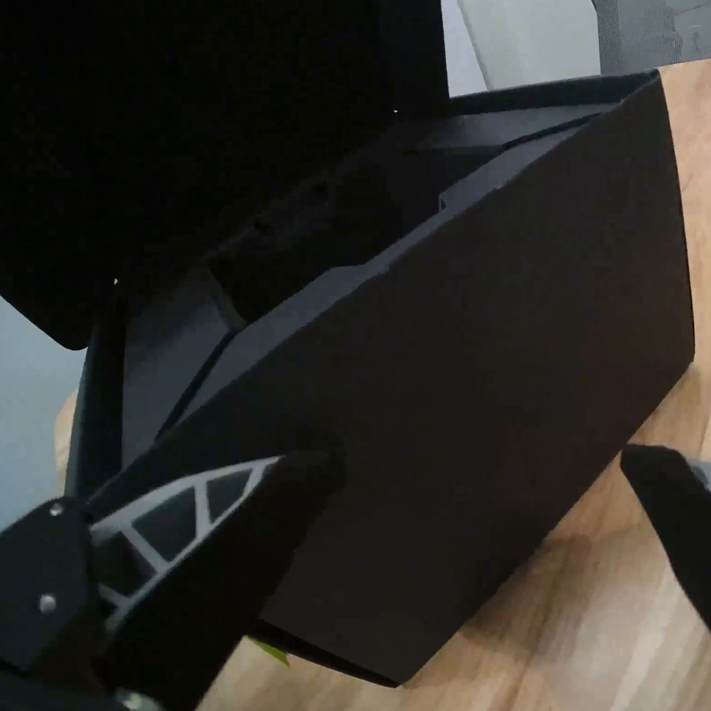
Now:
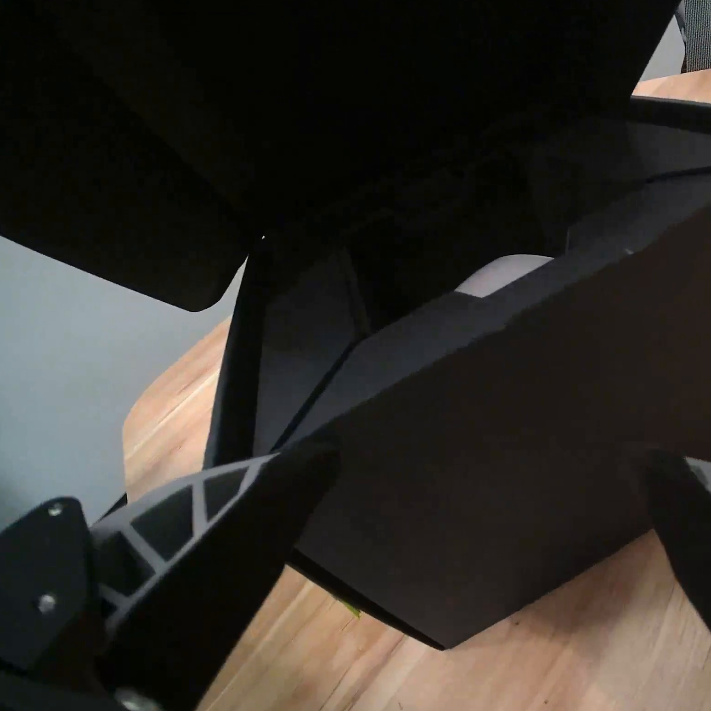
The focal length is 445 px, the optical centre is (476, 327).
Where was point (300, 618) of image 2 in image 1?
hidden
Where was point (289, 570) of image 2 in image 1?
hidden
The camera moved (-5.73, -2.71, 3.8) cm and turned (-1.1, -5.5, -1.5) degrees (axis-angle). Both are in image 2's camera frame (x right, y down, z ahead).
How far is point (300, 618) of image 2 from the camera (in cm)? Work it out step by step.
Match in image 1: hidden, so can't triangulate
Depth by eye ≈ 23.6 cm
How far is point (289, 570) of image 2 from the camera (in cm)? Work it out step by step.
Match in image 1: hidden, so can't triangulate
Depth by eye ≈ 26.5 cm
